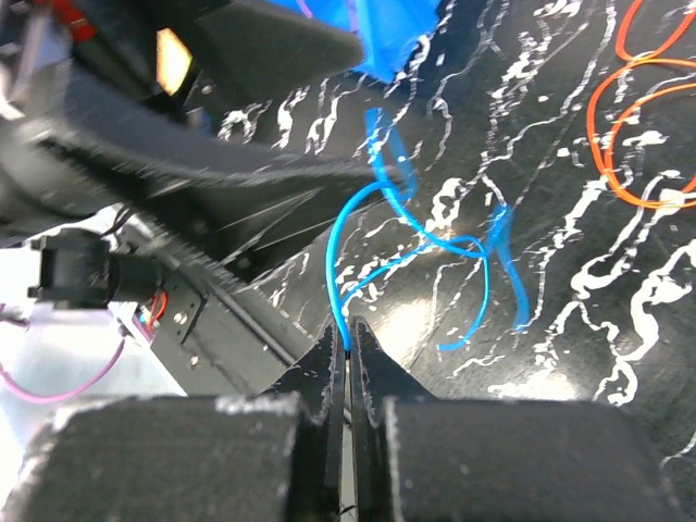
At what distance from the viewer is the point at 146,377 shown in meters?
0.551

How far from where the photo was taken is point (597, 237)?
12.22 inches

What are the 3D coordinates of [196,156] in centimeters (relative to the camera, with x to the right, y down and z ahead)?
(-4.6, -3.2, 12.4)

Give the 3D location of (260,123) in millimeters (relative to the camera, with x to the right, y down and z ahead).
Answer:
(-107, -165, 493)

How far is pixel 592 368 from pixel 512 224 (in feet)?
0.399

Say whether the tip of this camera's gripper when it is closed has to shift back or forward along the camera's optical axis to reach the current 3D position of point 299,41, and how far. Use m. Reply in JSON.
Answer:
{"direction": "forward", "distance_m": 0.049}

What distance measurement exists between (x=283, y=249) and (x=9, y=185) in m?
0.098

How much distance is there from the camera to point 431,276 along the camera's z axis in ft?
1.222

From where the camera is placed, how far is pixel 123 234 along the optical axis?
23.35 inches

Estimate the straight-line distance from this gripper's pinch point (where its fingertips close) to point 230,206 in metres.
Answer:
0.058

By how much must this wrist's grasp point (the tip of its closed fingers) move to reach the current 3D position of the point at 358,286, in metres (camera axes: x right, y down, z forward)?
(0.007, 0.001, 0.258)

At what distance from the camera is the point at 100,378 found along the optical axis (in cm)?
60.1

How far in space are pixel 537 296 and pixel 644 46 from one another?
0.197 m

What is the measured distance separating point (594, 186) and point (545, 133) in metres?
0.057

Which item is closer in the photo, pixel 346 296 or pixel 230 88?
pixel 230 88

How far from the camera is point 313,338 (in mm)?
114

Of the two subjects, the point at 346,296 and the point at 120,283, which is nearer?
the point at 346,296

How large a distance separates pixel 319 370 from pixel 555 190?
29.8 centimetres

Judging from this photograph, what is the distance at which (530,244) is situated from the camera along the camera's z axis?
1.095 feet

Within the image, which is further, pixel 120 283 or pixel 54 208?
pixel 120 283

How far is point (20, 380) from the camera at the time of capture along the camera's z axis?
721 millimetres

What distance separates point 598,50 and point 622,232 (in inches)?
5.57

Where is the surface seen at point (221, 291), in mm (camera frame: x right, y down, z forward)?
(-155, 31, 503)

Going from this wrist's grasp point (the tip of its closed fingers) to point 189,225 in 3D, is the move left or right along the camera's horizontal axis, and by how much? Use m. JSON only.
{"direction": "left", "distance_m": 0.054}

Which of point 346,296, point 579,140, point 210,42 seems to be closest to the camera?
point 210,42

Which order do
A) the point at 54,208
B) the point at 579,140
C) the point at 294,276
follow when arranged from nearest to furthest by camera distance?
the point at 54,208
the point at 579,140
the point at 294,276

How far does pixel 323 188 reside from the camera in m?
0.155
